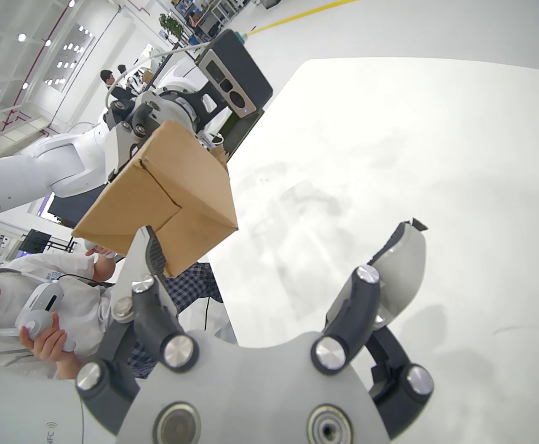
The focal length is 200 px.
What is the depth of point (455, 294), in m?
0.20
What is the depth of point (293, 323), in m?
0.31
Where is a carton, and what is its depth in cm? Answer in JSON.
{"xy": [173, 187], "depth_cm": 12.2}
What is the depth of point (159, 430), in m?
0.04
